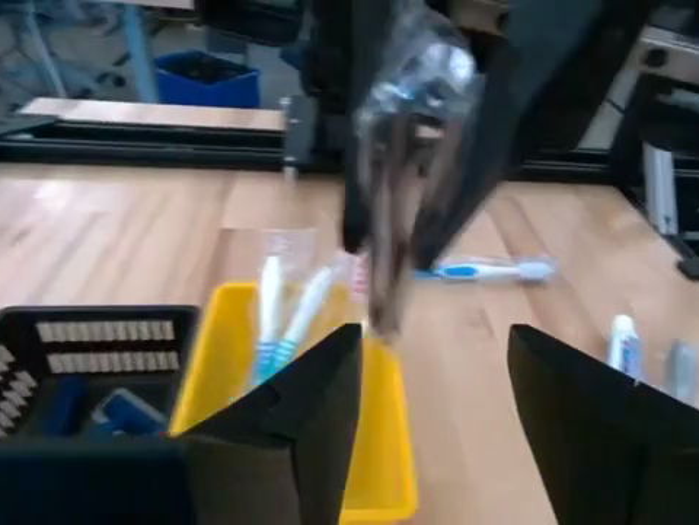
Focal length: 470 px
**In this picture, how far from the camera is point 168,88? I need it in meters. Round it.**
Approximately 2.35 meters.

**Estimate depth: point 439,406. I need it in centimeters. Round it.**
Approximately 31 centimeters.

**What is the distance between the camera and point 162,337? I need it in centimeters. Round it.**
Approximately 31 centimeters.

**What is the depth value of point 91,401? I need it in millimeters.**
Approximately 304 millimeters.

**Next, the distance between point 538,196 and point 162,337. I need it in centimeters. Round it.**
Approximately 44 centimeters.

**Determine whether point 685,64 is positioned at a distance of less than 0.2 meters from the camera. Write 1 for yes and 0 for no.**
1

